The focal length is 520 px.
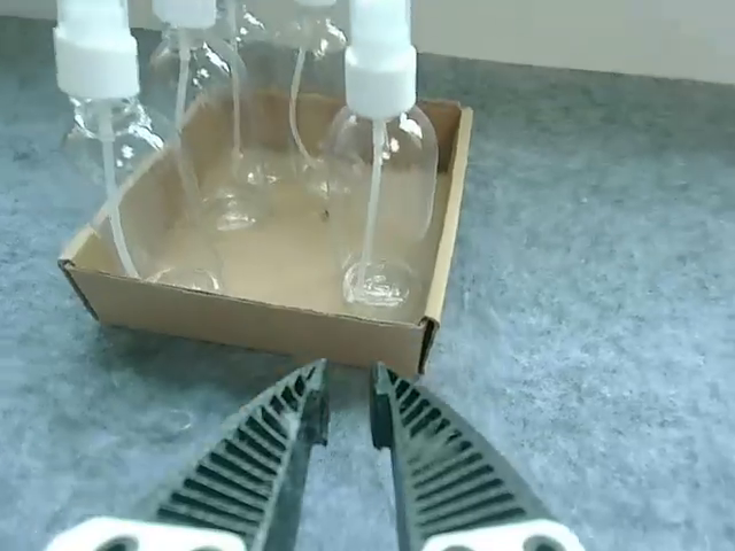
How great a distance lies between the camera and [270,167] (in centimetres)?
31.0

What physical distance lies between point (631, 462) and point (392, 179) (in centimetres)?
13.7

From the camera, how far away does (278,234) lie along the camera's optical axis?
0.271 m

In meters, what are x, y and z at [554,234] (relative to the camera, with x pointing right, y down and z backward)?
(0.093, -0.022, -0.276)

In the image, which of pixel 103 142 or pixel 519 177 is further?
pixel 519 177

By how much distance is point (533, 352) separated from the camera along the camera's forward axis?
22.5 cm

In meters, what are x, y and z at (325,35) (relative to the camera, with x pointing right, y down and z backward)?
(-0.026, -0.112, -0.242)

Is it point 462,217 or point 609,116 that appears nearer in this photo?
point 462,217

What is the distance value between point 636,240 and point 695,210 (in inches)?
1.90

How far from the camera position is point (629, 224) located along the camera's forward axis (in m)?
0.283

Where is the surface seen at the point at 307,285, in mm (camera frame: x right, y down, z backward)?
(-35, 4, -248)

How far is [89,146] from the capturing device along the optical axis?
174mm

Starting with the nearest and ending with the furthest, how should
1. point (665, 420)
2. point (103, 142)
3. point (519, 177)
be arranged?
1. point (103, 142)
2. point (665, 420)
3. point (519, 177)

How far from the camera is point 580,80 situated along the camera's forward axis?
39.2cm

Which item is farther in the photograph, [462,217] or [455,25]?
[455,25]

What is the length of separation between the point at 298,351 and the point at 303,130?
15.3 cm

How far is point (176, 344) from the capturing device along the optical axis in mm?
226

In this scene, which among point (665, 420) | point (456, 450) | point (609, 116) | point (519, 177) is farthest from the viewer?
point (609, 116)

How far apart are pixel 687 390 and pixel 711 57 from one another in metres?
0.293

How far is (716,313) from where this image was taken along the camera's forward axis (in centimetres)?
24.1

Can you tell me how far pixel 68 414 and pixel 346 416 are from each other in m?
0.109

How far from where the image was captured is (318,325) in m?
0.196

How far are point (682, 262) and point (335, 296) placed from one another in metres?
0.176
